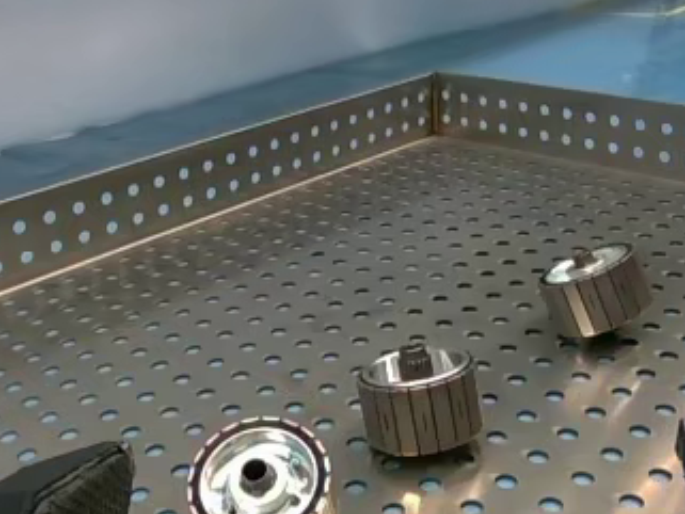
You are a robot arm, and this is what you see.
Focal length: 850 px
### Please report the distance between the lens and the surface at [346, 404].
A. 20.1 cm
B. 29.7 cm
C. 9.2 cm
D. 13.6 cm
B.

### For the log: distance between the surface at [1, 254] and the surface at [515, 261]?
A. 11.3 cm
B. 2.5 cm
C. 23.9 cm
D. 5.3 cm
C.

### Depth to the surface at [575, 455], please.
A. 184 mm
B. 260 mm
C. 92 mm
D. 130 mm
B.

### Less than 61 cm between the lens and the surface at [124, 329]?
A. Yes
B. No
A.

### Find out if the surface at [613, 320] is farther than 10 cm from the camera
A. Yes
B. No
A.

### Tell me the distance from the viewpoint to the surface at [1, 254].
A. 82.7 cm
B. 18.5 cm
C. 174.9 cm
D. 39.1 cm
D.

